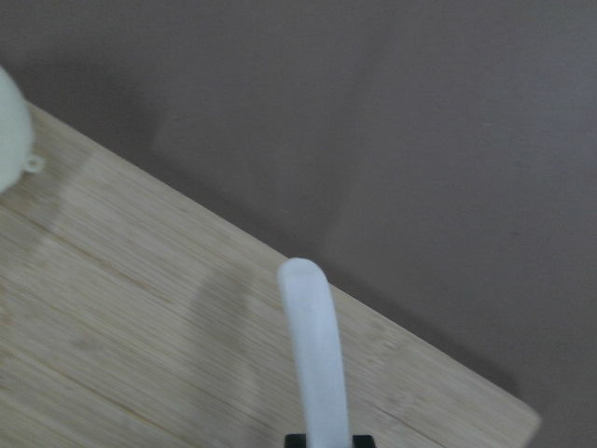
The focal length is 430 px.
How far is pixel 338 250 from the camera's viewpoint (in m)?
0.196

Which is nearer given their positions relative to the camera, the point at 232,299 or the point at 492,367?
the point at 232,299

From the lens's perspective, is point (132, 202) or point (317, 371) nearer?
point (317, 371)

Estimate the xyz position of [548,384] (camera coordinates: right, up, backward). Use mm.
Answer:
(120, -76, -208)

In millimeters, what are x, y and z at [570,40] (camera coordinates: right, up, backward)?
(125, 86, -199)

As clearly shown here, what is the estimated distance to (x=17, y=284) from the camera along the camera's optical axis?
17.1cm

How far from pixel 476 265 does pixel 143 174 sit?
153 millimetres

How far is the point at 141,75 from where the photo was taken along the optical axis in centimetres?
18.5

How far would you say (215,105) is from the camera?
0.188 m

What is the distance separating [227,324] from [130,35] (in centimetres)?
12.8

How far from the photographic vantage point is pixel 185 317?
177 mm

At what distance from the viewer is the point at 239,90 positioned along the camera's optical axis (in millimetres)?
188

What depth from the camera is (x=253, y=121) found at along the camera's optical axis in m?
0.190

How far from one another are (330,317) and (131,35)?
143 mm

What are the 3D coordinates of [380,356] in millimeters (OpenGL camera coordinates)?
(35, -55, -186)

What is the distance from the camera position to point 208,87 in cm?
18.7

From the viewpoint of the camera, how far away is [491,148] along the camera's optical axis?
7.84 inches

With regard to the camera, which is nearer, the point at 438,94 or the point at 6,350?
the point at 6,350

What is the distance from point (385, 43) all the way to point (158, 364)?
0.168 m

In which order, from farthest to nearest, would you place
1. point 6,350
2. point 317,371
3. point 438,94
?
point 438,94 → point 6,350 → point 317,371

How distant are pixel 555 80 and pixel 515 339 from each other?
0.122 metres

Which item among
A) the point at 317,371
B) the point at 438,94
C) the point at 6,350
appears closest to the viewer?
the point at 317,371

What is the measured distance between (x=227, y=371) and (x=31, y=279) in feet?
0.282
